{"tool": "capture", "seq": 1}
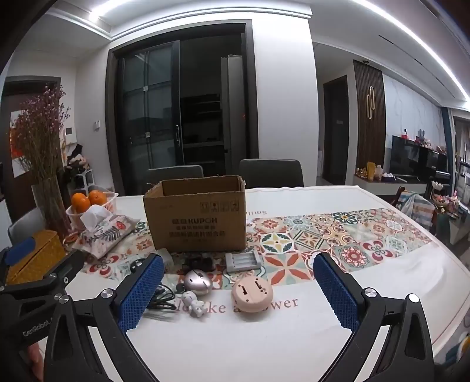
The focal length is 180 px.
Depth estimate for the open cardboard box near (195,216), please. 39.1 centimeters or so.
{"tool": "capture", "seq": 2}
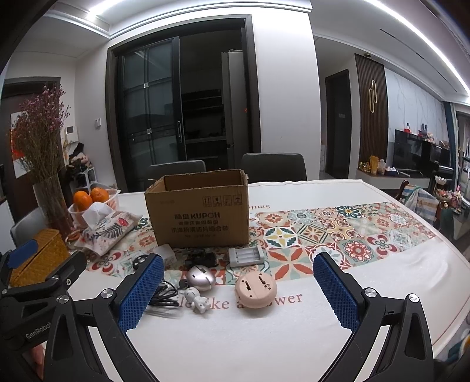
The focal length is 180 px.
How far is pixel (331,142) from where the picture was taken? Its depth is about 327.2 centimeters.
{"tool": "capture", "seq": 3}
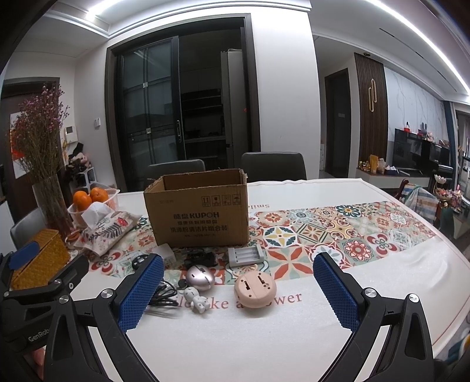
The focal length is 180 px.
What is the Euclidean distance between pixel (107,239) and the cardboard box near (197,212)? That's roughly 28.5 centimeters.
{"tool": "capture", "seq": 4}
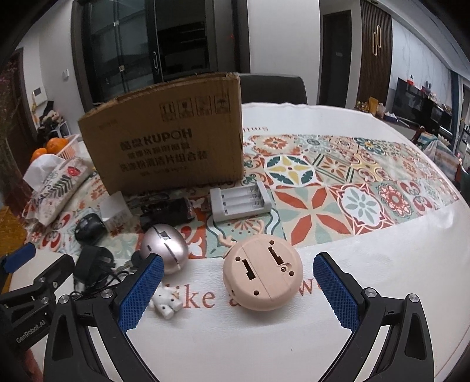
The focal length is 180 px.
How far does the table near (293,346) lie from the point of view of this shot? Its depth is about 11.7 centimeters.
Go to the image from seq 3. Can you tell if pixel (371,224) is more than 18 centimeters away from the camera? Yes.
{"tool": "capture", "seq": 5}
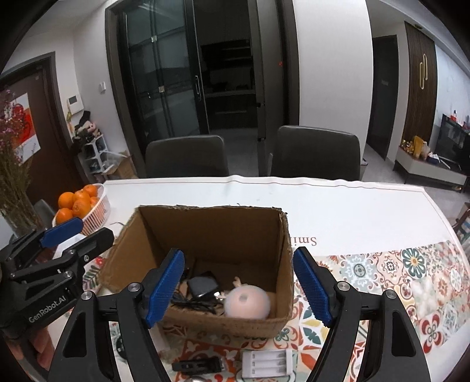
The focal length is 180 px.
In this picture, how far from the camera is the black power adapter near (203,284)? I'd estimate 28.1 centimeters.
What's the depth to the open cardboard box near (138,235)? Its depth is about 26.6 centimeters.
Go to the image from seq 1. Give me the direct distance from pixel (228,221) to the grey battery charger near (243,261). I'd say 9.5 centimeters.
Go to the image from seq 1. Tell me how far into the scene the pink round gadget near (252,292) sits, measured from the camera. It's 27.2 centimeters away.
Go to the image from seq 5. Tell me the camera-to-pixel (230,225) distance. The depth is 27.2 centimeters.
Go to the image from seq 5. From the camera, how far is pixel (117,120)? Roughly 132.6 centimeters from the viewpoint.
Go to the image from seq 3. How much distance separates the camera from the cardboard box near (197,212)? 38.8 centimeters or so.
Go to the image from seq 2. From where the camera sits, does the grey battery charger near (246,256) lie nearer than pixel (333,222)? Yes.
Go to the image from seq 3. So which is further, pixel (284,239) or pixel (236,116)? The farther one is pixel (236,116).
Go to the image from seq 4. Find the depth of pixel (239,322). 13.9 centimeters.
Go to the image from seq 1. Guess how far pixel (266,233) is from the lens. 50.3 centimeters.
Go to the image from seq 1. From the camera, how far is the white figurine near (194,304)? It's 26.5 centimeters away.
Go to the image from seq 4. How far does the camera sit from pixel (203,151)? Somewhere near 23.0 centimeters.
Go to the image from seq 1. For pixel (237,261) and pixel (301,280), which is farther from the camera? Pixel (237,261) is deeper.
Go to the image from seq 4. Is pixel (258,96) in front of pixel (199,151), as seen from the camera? No.
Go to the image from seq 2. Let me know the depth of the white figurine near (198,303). 26.1 centimeters, roughly.
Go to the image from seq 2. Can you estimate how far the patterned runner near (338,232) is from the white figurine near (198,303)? roughly 39.5 centimeters
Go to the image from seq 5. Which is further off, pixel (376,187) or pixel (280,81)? It would be pixel (280,81).
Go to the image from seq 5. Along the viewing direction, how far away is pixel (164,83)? Maybe 119.7 centimeters.
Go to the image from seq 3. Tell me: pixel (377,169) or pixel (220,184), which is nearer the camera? Pixel (220,184), by the look of it.
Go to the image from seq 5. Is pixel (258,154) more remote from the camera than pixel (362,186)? Yes.
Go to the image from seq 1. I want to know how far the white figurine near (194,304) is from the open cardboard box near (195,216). 19.0 centimeters
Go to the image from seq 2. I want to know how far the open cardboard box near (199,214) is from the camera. I'd estimate 39.2 centimeters.
